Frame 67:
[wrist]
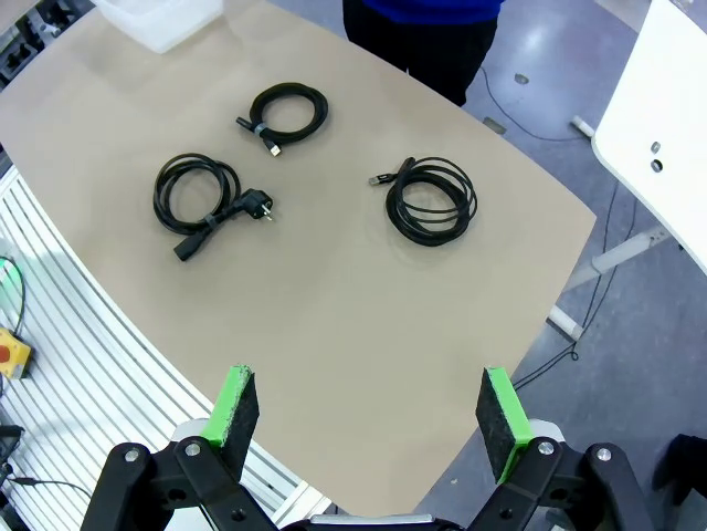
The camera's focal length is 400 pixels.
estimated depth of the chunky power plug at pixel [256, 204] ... 0.530 meters
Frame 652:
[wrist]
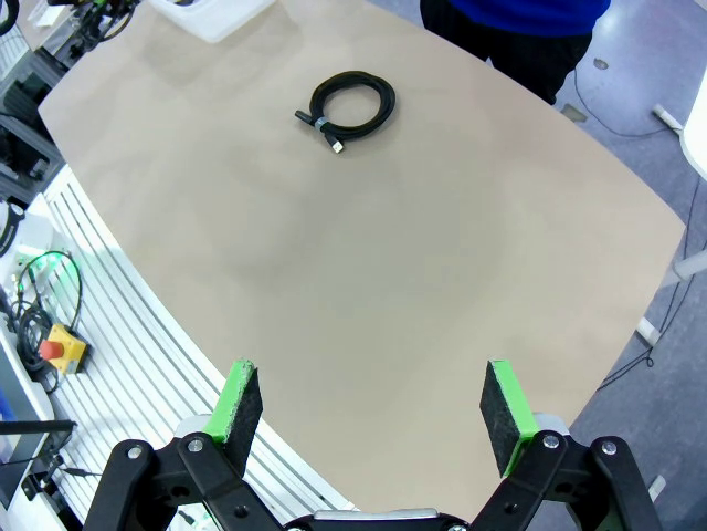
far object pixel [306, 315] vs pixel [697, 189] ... pixel [697, 189]
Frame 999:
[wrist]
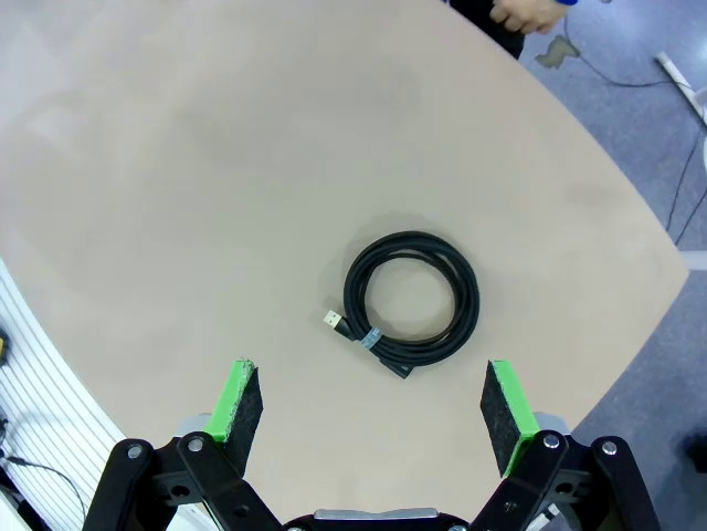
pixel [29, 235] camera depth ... 0.393 meters
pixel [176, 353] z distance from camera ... 0.385 meters
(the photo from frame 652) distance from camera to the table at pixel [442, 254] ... 0.494 meters
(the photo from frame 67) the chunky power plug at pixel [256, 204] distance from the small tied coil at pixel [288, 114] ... 0.183 meters
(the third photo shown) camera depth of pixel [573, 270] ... 0.364 meters
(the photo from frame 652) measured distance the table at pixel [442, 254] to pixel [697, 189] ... 1.664 meters
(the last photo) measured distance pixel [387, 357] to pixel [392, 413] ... 0.066 meters
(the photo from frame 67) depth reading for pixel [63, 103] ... 0.608 meters
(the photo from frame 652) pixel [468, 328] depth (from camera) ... 0.469 meters
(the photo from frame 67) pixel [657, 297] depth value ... 1.507 meters
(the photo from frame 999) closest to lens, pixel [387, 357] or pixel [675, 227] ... pixel [387, 357]
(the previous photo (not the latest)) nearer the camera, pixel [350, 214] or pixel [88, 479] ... pixel [350, 214]
